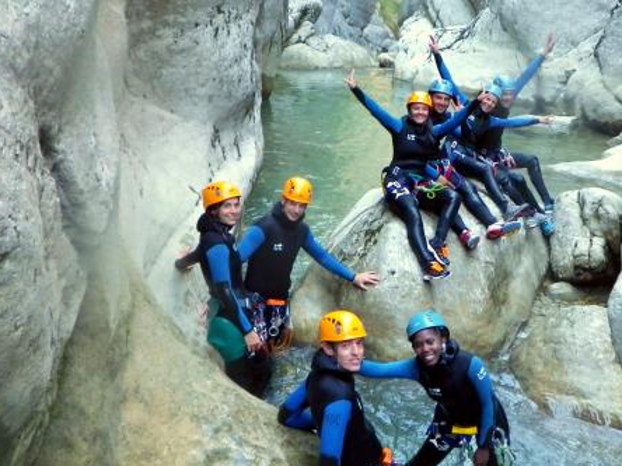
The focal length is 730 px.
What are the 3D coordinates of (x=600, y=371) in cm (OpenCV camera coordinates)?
(274, 132, 670)

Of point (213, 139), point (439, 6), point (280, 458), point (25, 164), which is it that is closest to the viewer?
point (25, 164)

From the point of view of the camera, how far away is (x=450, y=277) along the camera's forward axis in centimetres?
763

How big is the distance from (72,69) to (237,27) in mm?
4557

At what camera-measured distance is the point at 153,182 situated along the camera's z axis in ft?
24.2

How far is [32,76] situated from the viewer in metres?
4.18

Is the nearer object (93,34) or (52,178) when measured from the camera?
(52,178)

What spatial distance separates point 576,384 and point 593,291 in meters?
2.04

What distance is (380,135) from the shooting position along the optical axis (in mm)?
18777

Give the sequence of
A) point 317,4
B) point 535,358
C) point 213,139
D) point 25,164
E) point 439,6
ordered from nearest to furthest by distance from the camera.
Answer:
point 25,164
point 535,358
point 213,139
point 317,4
point 439,6

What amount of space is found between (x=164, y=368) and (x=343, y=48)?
35.8 meters

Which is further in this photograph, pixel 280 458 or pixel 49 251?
pixel 280 458

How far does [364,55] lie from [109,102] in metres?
37.3

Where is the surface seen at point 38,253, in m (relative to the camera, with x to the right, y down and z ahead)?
(-1.39, 0.11, 3.90)

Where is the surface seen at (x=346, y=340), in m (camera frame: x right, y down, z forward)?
(0.23, 0.69, 4.68)

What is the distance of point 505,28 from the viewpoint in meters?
26.4

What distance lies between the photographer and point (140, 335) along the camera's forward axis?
17.7 ft

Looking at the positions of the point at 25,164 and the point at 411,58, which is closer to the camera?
the point at 25,164

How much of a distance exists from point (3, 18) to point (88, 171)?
4.45ft

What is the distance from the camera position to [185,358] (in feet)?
18.3

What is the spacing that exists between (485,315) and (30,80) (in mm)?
5146

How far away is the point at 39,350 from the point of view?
3901 millimetres

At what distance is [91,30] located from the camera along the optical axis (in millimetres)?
5094
